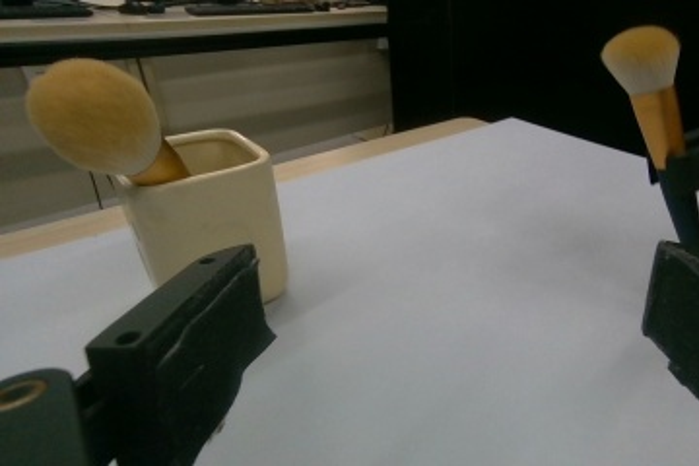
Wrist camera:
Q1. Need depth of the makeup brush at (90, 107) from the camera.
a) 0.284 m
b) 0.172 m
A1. b

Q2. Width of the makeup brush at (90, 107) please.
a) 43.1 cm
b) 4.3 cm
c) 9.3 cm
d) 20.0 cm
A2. b

